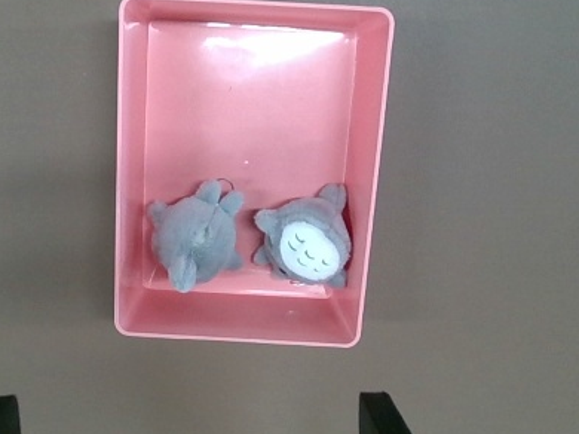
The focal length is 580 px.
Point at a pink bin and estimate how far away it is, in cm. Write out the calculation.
Position in the image: (259, 95)
Edge pixels: (238, 340), (257, 2)
Span in pixels = sqrt((257 - 238)**2 + (340 - 2)**2) = 339 px
True span ~ 32.2 cm
Distance from the camera = focal length * true span / span in pixels = 580 * 32.2 / 339 = 55.1 cm
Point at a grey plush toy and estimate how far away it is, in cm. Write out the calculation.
Position in the image: (196, 235)
Edge pixels: (154, 253), (233, 222)
Span in pixels = sqrt((233 - 154)**2 + (253 - 222)**2) = 85 px
True span ~ 8.7 cm
Distance from the camera = focal length * true span / span in pixels = 580 * 8.7 / 85 = 59.4 cm
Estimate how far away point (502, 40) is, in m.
0.591
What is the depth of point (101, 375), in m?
0.679
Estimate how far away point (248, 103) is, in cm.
61.0
